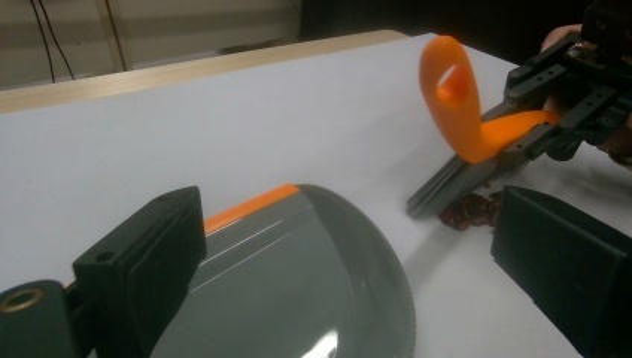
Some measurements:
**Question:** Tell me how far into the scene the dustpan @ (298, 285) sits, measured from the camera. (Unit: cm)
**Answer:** 18.7 cm or so.

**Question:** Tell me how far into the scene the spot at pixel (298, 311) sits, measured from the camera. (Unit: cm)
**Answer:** 17.7 cm or so.

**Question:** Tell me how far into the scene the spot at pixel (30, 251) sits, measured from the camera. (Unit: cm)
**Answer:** 18.6 cm or so.

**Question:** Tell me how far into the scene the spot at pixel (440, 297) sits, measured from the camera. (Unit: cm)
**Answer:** 19.5 cm or so.

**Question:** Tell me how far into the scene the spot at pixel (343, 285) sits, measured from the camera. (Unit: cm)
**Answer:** 19.1 cm or so.

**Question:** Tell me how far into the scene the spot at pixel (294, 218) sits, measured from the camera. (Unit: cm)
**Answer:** 22.3 cm or so.

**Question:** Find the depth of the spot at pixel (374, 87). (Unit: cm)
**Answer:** Estimated at 41.9 cm.

